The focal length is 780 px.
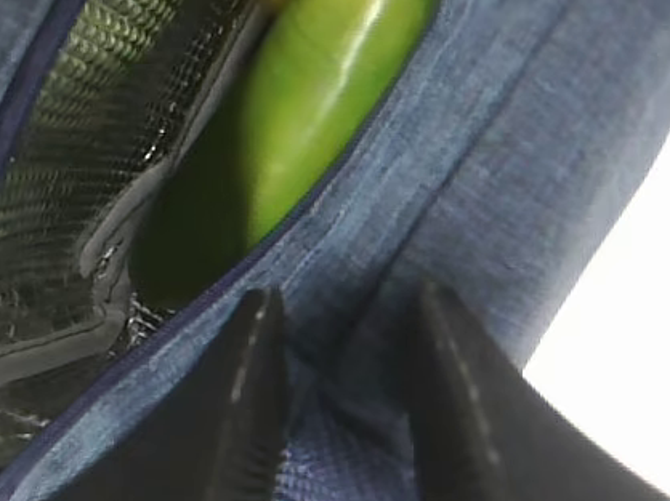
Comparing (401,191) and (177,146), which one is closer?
(401,191)

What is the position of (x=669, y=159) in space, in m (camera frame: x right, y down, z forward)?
(0.114, -0.031, 0.266)

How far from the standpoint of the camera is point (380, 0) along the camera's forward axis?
0.217 metres

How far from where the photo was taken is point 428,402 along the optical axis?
0.105 m

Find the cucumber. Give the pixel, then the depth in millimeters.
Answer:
(319, 79), 224 millimeters

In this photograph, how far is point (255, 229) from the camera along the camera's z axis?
24.0cm

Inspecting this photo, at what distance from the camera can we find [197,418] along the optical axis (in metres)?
0.084

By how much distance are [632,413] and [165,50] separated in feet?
0.626

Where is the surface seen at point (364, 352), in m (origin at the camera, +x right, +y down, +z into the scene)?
(0.004, 0.015, 0.119)

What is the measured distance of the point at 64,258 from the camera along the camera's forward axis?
0.255 metres

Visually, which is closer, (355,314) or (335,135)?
(355,314)

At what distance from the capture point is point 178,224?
10.06 inches

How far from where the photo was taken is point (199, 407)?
3.41 inches

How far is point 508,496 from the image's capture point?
0.070 m

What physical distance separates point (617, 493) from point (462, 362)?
27mm

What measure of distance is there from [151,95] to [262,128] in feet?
0.133

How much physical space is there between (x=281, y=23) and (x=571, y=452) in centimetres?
18.4
